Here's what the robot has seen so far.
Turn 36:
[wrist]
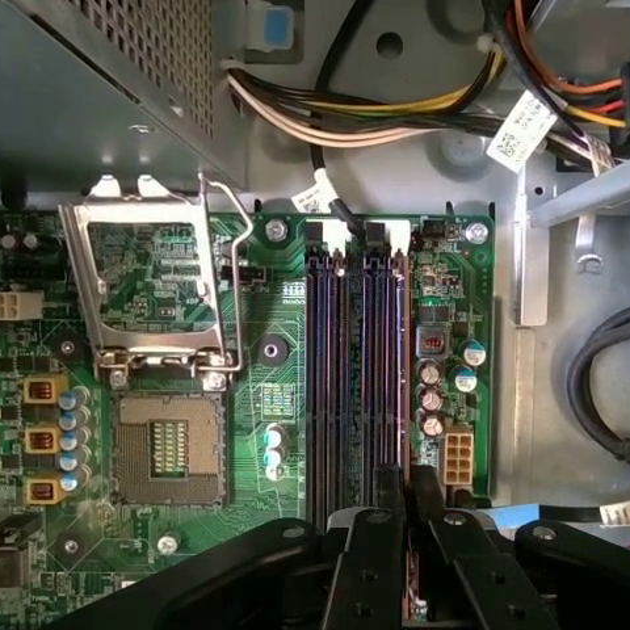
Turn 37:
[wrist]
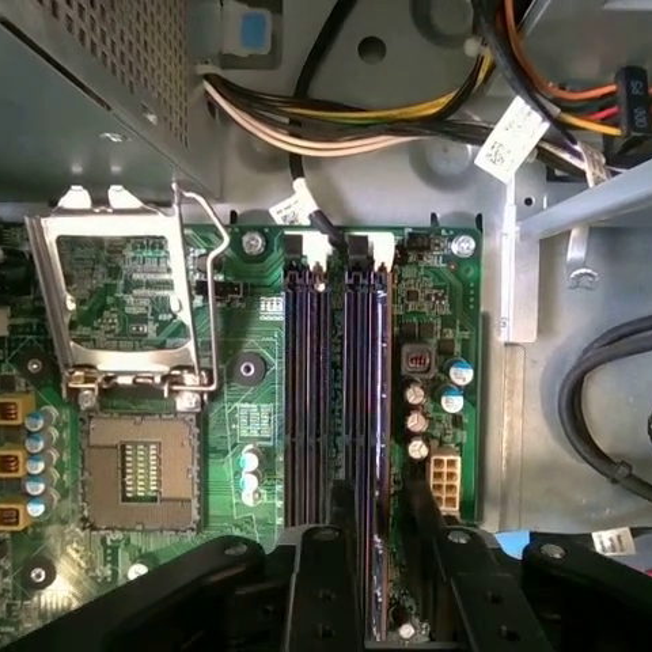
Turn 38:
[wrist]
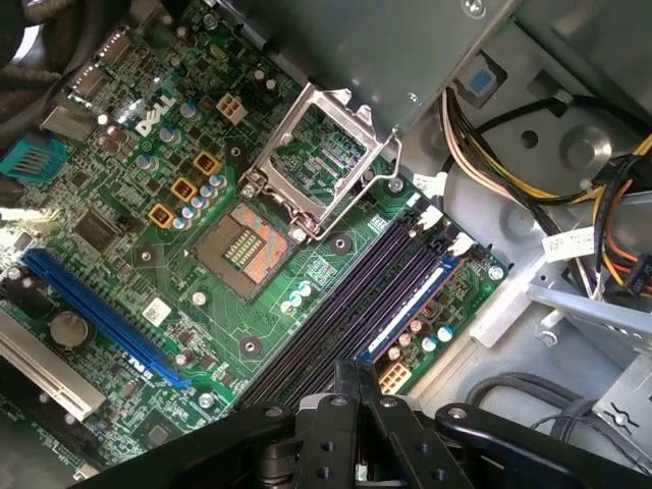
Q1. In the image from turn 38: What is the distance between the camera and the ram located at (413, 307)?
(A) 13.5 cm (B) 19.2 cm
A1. B

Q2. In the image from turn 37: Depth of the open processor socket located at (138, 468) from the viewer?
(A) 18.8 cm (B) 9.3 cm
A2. A

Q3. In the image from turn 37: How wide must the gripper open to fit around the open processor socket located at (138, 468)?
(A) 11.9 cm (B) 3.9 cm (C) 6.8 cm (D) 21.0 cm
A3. B

